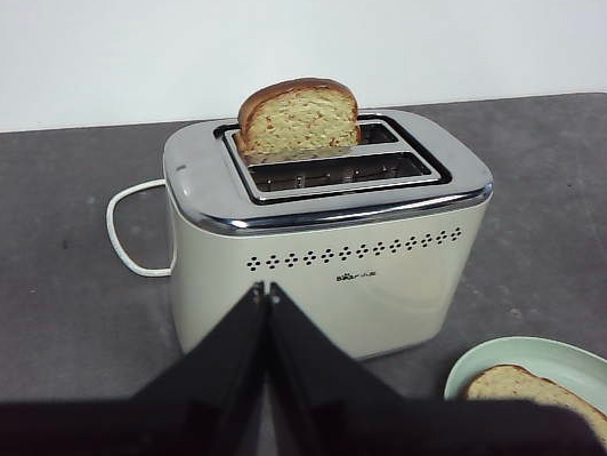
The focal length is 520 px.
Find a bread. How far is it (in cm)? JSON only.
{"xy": [304, 113], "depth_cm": 42.3}
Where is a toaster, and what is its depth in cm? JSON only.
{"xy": [362, 229], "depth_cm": 36.1}
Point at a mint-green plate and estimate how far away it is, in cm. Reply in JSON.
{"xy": [590, 376], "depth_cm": 46.3}
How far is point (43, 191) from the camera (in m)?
0.669
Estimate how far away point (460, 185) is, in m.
0.386
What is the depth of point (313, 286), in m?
0.382
